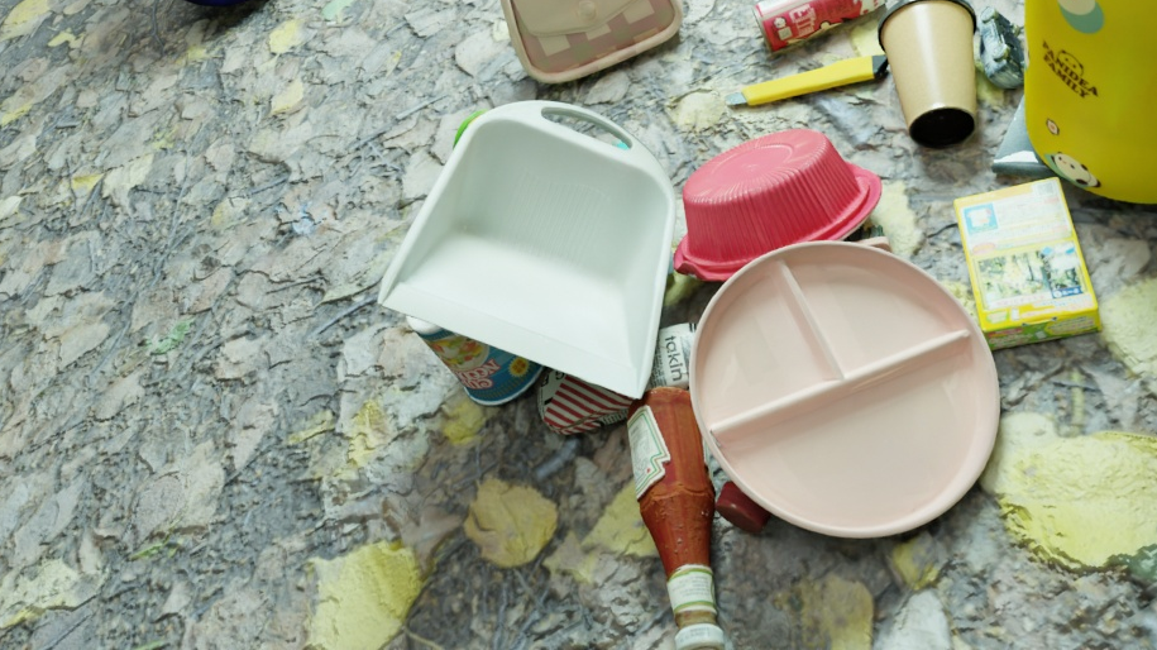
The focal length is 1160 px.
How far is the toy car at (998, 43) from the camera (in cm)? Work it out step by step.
Edges: (995, 9), (999, 87)
Actual span across the view ~ 7.3 cm
Span in pixels = sqrt((999 - 995)**2 + (87 - 9)**2) = 78 px
Distance = focal length * actual span / span in pixels = 1160 * 7.3 / 78 = 108.6 cm
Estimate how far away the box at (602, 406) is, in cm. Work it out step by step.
Edges: (539, 412), (691, 353)
Actual span across the view ~ 13.8 cm
Span in pixels = sqrt((691 - 539)**2 + (412 - 353)**2) = 163 px
Distance = focal length * actual span / span in pixels = 1160 * 13.8 / 163 = 98.2 cm
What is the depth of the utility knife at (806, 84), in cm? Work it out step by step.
Edges: (726, 99), (887, 63)
Actual span across the view ~ 16.6 cm
Span in pixels = sqrt((887 - 726)**2 + (99 - 63)**2) = 165 px
Distance = focal length * actual span / span in pixels = 1160 * 16.6 / 165 = 116.7 cm
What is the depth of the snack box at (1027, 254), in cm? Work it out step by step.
Edges: (1009, 186), (1044, 341)
Actual span across the view ~ 12.7 cm
Span in pixels = sqrt((1044 - 1009)**2 + (341 - 186)**2) = 159 px
Distance = focal length * actual span / span in pixels = 1160 * 12.7 / 159 = 92.7 cm
